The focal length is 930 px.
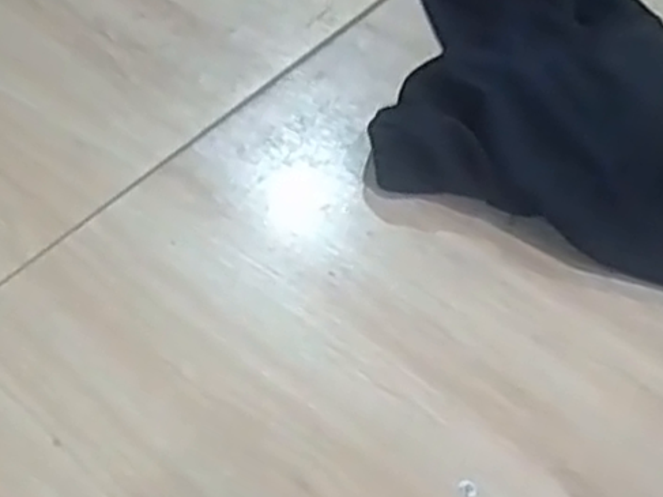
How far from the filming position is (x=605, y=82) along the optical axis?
0.693m

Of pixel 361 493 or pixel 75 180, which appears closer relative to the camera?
pixel 361 493

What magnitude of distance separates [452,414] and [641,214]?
195 millimetres

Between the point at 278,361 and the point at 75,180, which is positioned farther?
the point at 75,180

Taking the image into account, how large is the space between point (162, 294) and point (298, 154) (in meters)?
0.161

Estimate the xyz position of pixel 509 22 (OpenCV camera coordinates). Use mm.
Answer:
(136, -180, 780)

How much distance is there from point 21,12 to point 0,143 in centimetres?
15.5

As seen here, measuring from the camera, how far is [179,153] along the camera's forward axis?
703mm

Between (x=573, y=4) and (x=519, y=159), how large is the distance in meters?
0.166

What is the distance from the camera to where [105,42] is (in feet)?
2.507

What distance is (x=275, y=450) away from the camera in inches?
22.05

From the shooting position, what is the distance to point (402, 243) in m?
0.669

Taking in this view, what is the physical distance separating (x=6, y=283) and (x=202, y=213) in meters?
0.148

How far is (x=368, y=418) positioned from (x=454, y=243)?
0.495ft

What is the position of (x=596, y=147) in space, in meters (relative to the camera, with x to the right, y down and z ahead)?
(0.174, -0.068, 0.675)

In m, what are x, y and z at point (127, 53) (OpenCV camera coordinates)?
(-0.172, -0.163, 0.761)

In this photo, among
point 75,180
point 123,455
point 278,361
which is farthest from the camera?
point 75,180

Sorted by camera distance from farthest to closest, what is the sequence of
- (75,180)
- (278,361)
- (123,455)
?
1. (75,180)
2. (278,361)
3. (123,455)

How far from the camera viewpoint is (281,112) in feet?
2.425

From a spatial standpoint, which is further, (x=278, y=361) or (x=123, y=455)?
(x=278, y=361)

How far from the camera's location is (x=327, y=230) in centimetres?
67.0

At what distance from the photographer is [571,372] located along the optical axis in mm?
613

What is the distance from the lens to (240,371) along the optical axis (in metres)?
0.591
